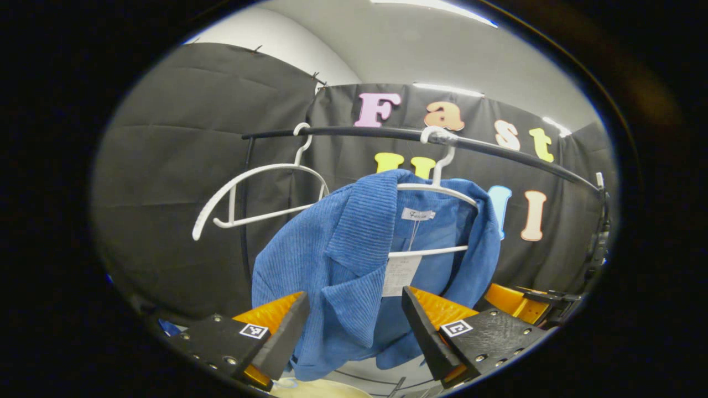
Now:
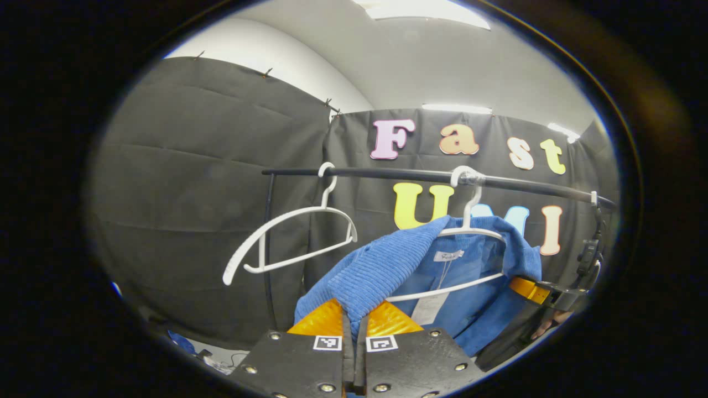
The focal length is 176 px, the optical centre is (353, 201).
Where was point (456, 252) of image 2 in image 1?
[426, 212]
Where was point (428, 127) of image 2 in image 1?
[414, 102]
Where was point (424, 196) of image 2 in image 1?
[405, 168]
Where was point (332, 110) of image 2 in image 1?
[318, 83]
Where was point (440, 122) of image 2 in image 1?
[427, 98]
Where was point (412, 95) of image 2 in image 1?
[403, 74]
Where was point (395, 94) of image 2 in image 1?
[386, 70]
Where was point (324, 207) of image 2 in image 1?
[297, 164]
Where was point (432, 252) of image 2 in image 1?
[398, 208]
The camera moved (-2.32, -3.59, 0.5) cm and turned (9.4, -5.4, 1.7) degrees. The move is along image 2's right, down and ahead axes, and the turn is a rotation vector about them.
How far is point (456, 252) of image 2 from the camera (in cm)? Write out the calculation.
Same point in image 1: (426, 212)
Lens distortion: too large to triangulate
Depth by eye ~ 19.4 cm
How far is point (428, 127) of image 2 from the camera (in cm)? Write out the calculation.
Same point in image 1: (414, 102)
Lens distortion: too large to triangulate
Depth by eye ~ 98.8 cm
